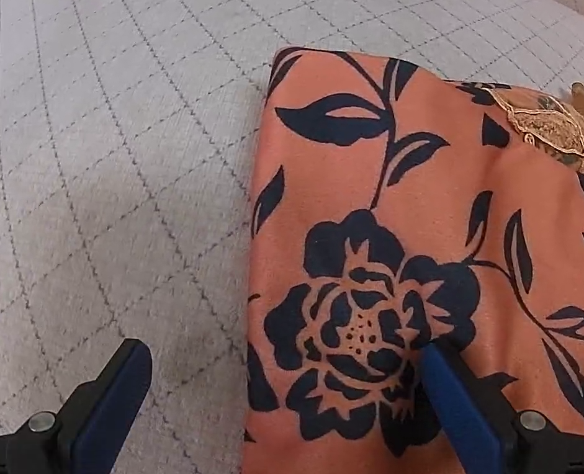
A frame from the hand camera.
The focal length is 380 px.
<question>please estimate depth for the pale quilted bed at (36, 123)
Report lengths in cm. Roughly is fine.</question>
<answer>It's about 16 cm away.</answer>
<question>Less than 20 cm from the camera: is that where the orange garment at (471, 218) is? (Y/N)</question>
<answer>Y.</answer>
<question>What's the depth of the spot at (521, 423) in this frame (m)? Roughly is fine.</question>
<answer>0.07 m.</answer>
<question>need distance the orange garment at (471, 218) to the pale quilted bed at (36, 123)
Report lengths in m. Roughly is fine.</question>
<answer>Roughly 0.21 m in a straight line.</answer>
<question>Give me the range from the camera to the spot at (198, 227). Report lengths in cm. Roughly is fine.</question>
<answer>Looks like 14 cm.</answer>
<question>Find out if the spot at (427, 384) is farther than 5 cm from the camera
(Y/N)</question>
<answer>Y.</answer>
